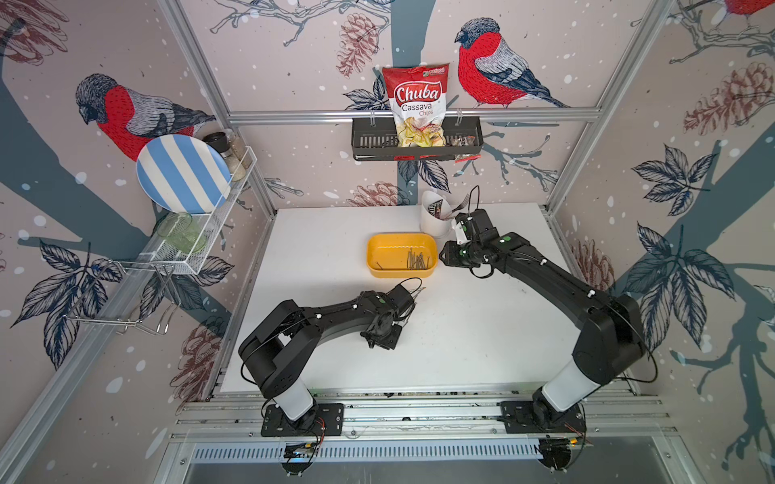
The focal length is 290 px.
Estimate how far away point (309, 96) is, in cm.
91.7
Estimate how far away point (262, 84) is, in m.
0.91
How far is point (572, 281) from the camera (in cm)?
51.6
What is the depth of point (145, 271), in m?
0.62
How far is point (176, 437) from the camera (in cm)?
74.7
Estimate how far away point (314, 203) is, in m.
1.26
